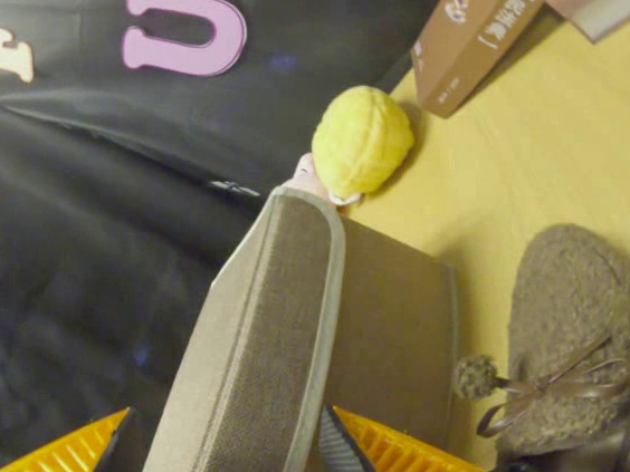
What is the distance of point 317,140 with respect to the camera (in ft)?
1.72

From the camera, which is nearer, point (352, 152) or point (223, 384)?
point (223, 384)

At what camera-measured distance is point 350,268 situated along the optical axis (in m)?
0.24

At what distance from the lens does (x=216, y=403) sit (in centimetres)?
14.7

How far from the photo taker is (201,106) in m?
0.89

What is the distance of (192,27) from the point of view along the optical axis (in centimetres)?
68.5

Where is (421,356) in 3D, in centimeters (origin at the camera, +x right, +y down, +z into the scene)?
(7.8, 9.2, 23.6)

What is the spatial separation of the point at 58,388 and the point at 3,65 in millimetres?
1165

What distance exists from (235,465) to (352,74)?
32.78 inches

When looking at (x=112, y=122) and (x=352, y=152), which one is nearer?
(x=352, y=152)

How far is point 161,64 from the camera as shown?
780 mm

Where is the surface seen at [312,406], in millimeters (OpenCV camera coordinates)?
(2, 94, 160)

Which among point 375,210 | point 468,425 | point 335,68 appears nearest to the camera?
point 468,425

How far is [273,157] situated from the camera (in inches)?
39.78

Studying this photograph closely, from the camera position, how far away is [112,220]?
85.3cm

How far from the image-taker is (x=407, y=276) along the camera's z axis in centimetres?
26.7

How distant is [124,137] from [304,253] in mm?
1037

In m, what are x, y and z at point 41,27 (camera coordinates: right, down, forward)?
(-0.689, -0.718, 0.643)

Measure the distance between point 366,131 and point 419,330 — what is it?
0.939ft

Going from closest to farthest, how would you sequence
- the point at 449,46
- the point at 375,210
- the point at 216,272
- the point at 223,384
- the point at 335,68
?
the point at 223,384 < the point at 449,46 < the point at 375,210 < the point at 335,68 < the point at 216,272

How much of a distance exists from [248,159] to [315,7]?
1.794 feet

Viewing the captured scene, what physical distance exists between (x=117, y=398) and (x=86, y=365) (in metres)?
0.11

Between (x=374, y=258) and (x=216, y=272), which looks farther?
(x=216, y=272)
